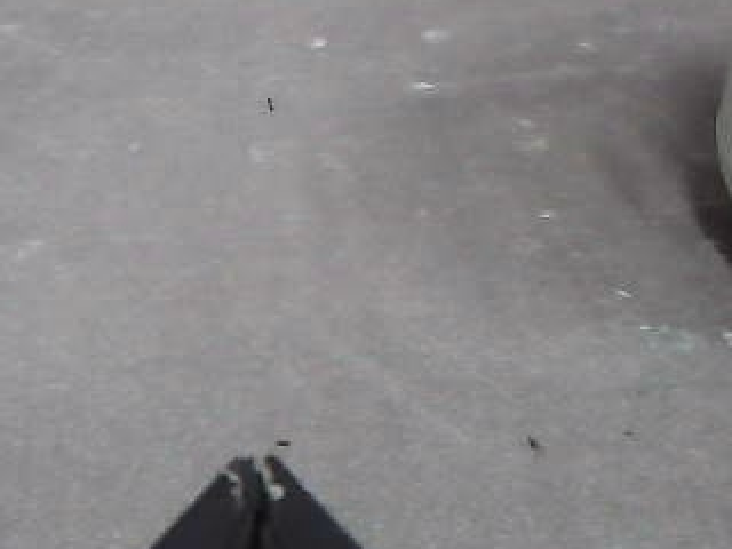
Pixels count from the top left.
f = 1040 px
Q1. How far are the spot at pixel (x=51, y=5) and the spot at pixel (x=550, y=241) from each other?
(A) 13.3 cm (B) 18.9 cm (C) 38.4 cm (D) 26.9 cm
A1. (C) 38.4 cm

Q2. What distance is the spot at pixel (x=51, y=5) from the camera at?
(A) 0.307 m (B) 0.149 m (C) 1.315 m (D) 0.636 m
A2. (D) 0.636 m

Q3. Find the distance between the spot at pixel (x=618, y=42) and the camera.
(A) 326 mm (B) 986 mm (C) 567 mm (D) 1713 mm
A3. (C) 567 mm

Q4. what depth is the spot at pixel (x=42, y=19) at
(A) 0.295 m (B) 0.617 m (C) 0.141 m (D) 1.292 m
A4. (B) 0.617 m

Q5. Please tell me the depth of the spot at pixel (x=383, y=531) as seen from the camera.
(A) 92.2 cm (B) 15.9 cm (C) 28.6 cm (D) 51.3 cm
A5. (C) 28.6 cm

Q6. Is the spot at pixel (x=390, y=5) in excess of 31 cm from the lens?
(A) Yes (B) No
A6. (A) Yes

